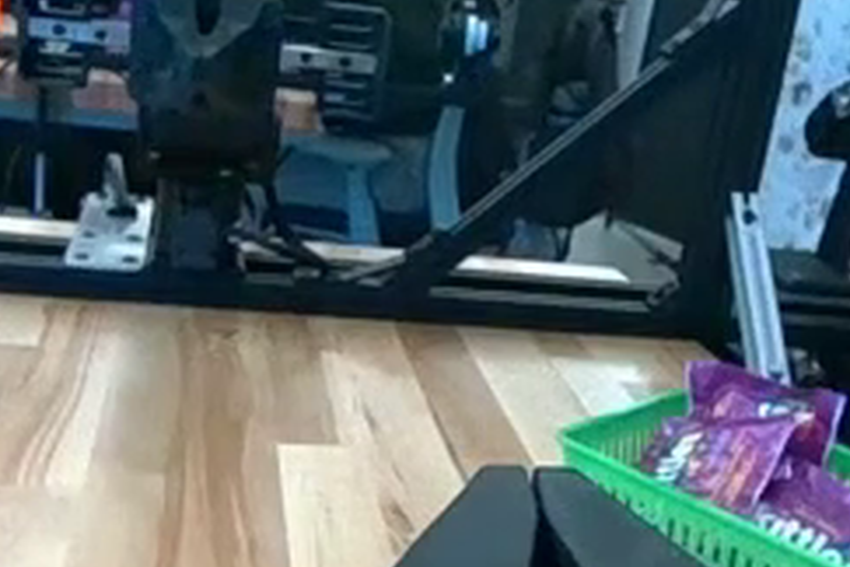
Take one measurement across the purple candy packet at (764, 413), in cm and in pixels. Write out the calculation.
True size ≈ 6.6 cm
Edge pixels: (692, 395), (834, 431)
Apparent size = √((834 − 692)² + (431 − 395)²) = 146 px
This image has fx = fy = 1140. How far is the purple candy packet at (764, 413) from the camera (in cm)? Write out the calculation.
Distance from the camera = focal length × true size / apparent size = 1140 × 6.6 / 146 = 51.5 cm
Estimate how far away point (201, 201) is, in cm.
73.8
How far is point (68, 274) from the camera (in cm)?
73.0
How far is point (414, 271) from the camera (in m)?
0.774
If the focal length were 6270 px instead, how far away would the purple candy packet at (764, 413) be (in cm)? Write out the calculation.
Distance from the camera = focal length × true size / apparent size = 6270 × 6.6 / 146 = 283.4 cm
